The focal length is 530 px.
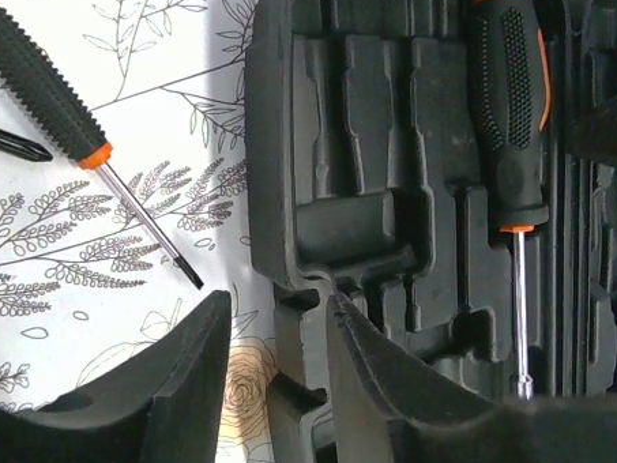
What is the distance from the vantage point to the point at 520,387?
0.783 feet

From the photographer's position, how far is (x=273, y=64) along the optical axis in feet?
0.483

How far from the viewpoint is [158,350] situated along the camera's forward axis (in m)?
0.100

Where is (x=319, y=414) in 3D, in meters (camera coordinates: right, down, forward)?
(0.003, 0.057, 0.165)

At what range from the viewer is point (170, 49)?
0.162m

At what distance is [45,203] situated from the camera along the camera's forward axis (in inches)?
5.77

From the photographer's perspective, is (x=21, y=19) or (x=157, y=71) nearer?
(x=21, y=19)

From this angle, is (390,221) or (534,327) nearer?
(390,221)

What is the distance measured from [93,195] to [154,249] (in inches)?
1.00

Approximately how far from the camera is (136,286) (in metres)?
0.163

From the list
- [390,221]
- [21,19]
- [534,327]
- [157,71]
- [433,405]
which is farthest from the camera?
[534,327]

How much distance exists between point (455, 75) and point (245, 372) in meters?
0.140

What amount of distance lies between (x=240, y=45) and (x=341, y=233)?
0.073 metres

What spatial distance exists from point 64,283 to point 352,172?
96mm

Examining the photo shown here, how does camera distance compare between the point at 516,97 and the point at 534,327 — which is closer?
the point at 516,97

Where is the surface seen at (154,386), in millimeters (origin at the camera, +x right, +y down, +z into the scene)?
(-24, 25, 83)

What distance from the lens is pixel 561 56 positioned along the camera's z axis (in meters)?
0.219

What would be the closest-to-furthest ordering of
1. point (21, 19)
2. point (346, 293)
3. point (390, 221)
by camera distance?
point (21, 19)
point (346, 293)
point (390, 221)

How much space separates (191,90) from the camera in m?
0.167

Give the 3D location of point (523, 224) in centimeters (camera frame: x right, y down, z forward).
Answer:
(8.8, -0.3, 21.9)

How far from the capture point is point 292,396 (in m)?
0.174

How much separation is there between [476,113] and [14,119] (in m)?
0.166

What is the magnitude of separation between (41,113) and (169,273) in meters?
0.061
